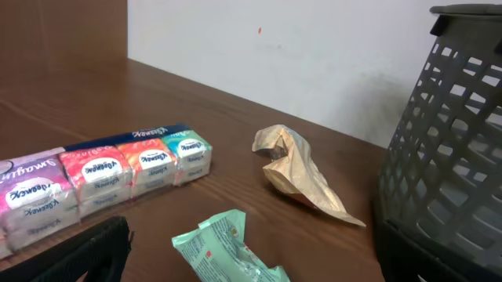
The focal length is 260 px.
how much to move the arm left or right and up or down so it lines up with the light green packet near (212, 247)
Answer:
37 millimetres left, then 120 millimetres down
Is the beige paper bag near (293, 175) beyond where the jaws end up after a 150 millimetres advance along their pointing direction?
Answer:
yes
Robot, how far forward along the gripper's pointing direction is the light green packet near (212, 247) from your fingertips?
Answer:
98 millimetres
In this wrist-cam shot, is the beige paper bag near (293, 175) right of the fingers?
Answer:
yes
